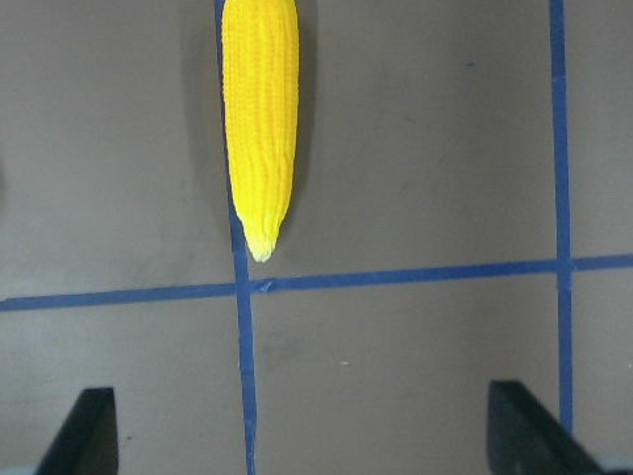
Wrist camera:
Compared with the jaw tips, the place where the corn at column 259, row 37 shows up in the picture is higher.
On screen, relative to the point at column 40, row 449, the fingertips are higher.
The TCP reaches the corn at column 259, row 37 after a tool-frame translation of 10 mm left, 123 mm up and 239 mm forward.
